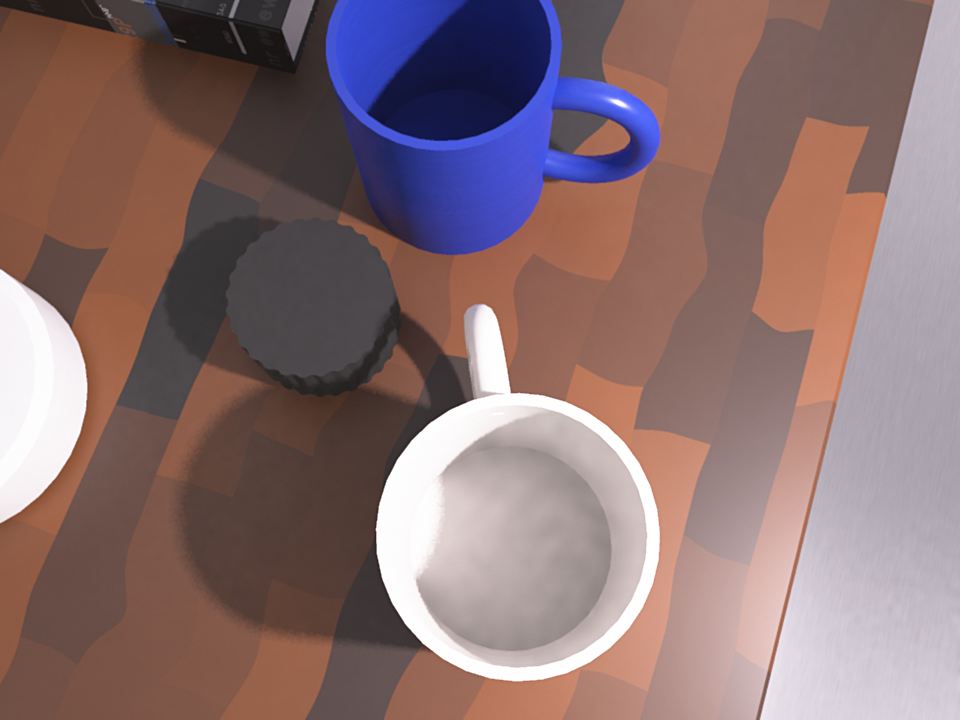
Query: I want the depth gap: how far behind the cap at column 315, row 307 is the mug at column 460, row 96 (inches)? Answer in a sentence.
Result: The front-to-back separation from the cap at column 315, row 307 back to the mug at column 460, row 96 is 1.9 in.
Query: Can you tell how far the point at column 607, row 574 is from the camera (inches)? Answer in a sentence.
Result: Along the camera's viewing axis, the point at column 607, row 574 is 12.6 in out.
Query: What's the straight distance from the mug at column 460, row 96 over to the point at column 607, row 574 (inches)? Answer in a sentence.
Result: The estimated distance from the point at column 607, row 574 to the mug at column 460, row 96 is 7.5 in.
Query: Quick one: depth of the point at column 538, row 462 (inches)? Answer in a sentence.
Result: In this image, the depth of the point at column 538, row 462 is roughly 13.0 in.
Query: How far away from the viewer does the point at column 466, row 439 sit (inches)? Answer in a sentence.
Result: In camera coordinates, the point at column 466, row 439 has a depth of 11.7 in.
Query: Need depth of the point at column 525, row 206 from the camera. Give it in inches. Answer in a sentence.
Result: The depth of the point at column 525, row 206 is 13.4 in.
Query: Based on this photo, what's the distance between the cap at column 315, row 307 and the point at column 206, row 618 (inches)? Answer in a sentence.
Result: From the cap at column 315, row 307 to the point at column 206, row 618 it is 4.5 in.
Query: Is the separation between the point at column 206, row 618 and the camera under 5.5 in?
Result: No
